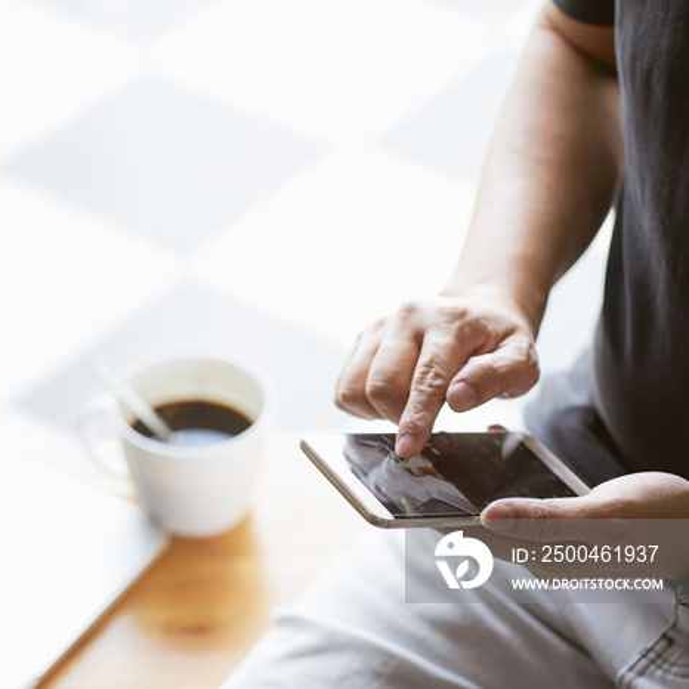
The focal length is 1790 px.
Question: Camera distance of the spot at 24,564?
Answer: 1010 mm

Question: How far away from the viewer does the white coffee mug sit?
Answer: 986 mm

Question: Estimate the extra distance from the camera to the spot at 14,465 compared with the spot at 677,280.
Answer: 144 mm

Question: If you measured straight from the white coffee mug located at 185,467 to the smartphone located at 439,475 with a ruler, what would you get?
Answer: 153 mm

